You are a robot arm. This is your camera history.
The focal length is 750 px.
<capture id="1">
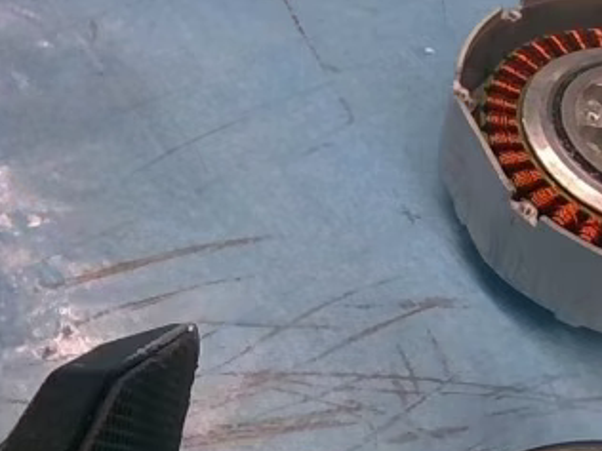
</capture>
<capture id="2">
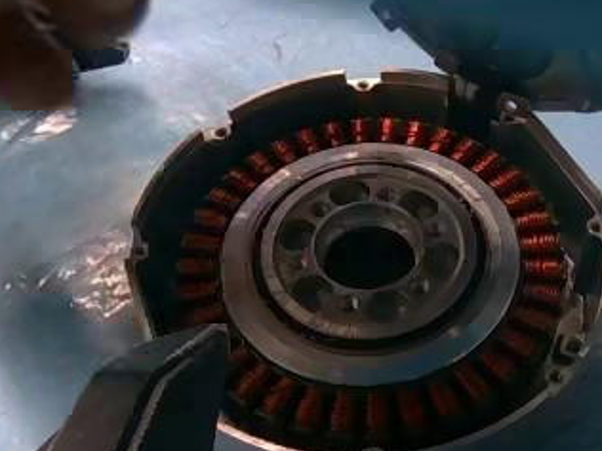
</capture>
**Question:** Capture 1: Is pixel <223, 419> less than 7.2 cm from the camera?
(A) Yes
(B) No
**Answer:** B

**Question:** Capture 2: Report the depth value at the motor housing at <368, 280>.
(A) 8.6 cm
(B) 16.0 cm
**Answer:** B

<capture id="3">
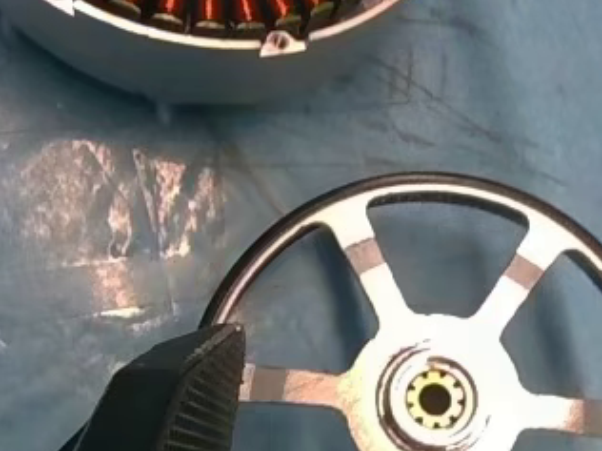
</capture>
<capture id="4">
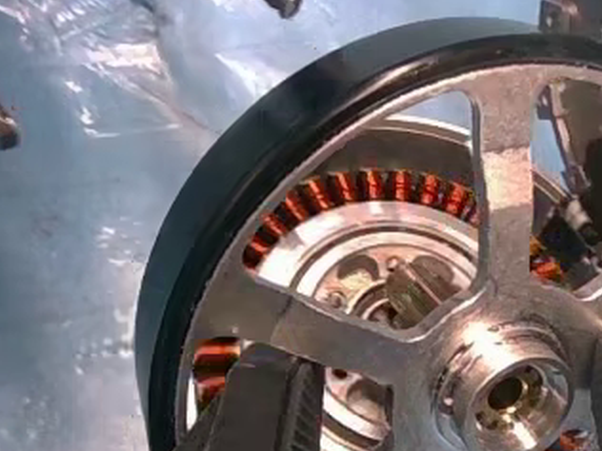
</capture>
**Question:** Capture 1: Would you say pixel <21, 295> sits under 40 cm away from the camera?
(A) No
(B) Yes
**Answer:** B

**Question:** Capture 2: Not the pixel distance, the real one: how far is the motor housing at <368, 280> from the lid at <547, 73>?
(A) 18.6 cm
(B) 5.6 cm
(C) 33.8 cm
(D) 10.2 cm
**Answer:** B

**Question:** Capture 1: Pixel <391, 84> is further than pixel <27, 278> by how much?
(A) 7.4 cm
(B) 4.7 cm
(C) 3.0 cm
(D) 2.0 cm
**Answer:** B

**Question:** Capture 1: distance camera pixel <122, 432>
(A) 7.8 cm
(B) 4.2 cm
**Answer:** A

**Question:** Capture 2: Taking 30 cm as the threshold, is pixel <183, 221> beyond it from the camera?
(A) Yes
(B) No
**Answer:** B

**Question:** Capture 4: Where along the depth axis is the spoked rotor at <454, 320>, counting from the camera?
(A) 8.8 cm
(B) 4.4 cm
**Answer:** A

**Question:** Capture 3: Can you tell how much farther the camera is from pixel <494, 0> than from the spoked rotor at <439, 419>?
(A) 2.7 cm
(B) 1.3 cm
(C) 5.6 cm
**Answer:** C

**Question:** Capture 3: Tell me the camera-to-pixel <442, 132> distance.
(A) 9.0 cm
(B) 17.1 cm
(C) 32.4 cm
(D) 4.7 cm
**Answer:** B

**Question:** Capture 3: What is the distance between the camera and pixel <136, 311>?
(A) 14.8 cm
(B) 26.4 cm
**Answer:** A

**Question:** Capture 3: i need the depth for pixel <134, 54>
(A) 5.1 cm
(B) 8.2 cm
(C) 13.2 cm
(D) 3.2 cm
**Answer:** C

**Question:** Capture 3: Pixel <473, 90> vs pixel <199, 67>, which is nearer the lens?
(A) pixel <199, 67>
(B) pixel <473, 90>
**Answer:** A

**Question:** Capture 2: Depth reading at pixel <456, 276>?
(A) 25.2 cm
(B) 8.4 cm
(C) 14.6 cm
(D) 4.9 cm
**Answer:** C

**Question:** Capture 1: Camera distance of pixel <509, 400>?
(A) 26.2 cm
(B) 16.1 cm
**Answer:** B

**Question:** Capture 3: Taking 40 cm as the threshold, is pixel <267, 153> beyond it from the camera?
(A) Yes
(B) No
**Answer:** B

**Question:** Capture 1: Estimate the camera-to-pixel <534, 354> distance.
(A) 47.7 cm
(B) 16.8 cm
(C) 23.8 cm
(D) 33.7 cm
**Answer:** B

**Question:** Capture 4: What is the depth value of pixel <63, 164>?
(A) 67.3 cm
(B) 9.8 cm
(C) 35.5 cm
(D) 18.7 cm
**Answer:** D

